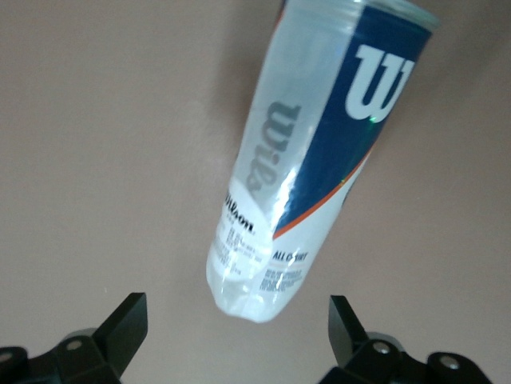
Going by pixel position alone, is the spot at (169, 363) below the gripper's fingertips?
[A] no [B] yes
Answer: [B] yes
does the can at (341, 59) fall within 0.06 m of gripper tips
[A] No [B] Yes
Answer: [A] No
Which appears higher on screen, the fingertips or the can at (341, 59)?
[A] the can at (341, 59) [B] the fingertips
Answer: [A] the can at (341, 59)
